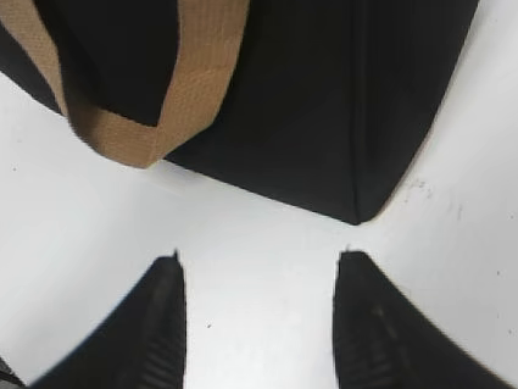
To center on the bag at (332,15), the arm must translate right.
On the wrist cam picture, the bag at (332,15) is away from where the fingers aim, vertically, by 41 millimetres up.
